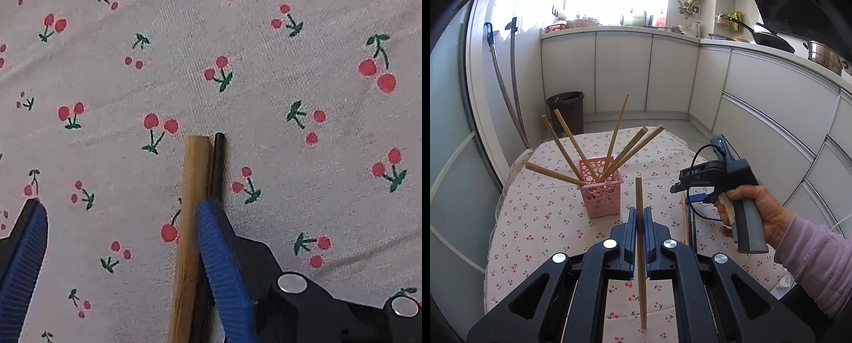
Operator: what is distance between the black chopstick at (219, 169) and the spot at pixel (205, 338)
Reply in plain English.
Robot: About 2.4 in apart.
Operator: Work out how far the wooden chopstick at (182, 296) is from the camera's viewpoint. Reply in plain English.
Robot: 5.2 in from the camera.
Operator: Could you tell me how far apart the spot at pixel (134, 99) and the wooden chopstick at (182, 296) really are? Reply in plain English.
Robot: It comes to 3.0 in.
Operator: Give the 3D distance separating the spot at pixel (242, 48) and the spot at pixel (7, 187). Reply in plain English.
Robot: It's about 5.1 in.
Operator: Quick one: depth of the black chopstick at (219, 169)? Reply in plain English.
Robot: About 5.3 in.
